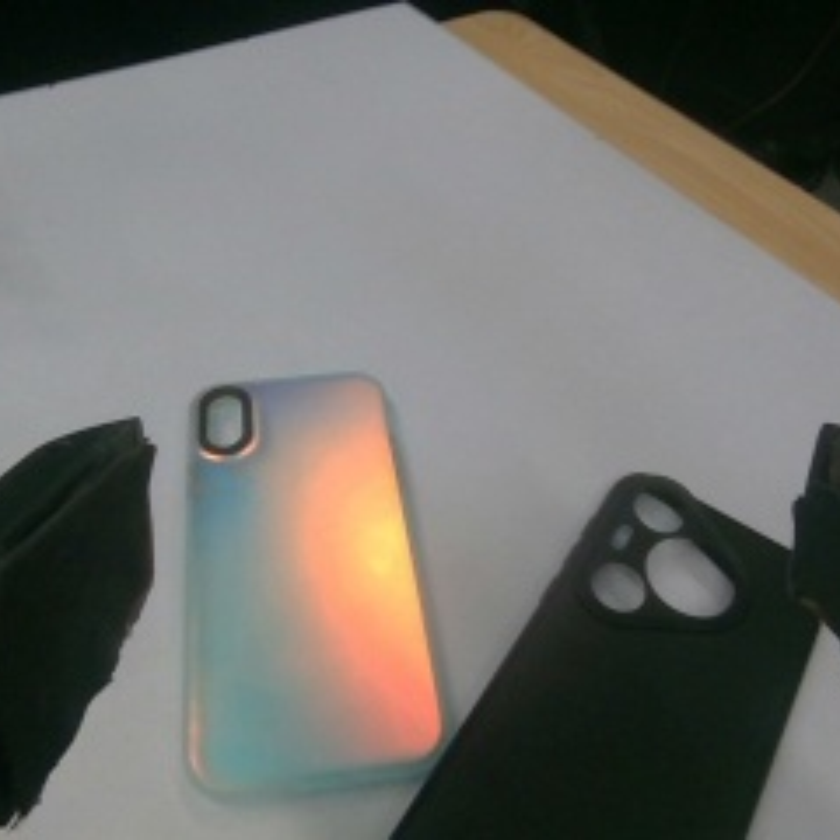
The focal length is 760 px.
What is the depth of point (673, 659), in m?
0.23
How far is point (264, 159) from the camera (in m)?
0.40
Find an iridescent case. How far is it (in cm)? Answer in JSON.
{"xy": [309, 579], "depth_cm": 24.9}
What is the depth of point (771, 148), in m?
1.54
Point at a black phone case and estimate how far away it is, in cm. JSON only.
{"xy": [624, 698], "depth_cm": 22.0}
